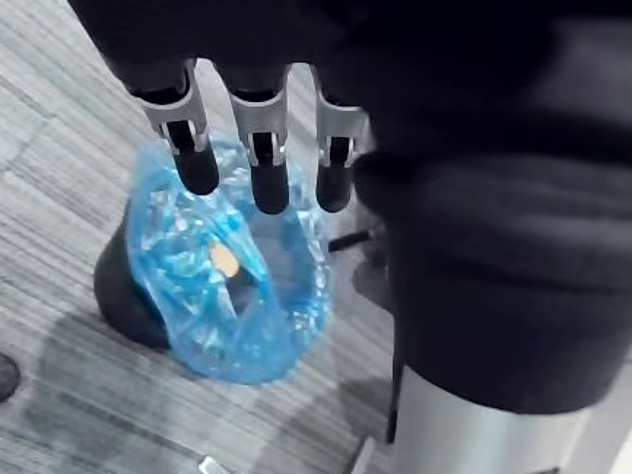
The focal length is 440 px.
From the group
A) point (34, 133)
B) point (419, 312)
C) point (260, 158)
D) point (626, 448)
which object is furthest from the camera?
point (34, 133)

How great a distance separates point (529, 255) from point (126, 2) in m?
0.07

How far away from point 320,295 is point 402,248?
1.407 ft

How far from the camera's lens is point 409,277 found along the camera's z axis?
2.43 inches

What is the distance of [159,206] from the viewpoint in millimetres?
395

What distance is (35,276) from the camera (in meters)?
0.56

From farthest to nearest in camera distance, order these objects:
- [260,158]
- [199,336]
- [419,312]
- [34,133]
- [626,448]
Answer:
1. [34,133]
2. [199,336]
3. [626,448]
4. [260,158]
5. [419,312]

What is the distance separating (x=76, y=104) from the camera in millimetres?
628

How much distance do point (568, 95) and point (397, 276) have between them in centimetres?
3.2

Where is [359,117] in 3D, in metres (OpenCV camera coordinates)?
(0.012, -0.031, 0.116)

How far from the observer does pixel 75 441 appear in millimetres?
545

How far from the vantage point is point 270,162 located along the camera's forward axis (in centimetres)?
16.9

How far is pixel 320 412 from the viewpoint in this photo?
74.1cm

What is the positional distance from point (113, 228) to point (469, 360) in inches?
24.73

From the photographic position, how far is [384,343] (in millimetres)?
845

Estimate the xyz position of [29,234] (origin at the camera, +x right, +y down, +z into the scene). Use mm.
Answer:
(-346, -2, 564)

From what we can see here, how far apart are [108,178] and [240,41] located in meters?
0.62

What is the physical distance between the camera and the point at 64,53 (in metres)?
0.64

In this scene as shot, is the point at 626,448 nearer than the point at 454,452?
No

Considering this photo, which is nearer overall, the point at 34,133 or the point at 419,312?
the point at 419,312

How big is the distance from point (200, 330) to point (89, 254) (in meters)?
0.29

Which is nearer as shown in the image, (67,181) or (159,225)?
(159,225)

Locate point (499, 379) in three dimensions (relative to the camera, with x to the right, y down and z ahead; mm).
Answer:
(25, 20, 58)
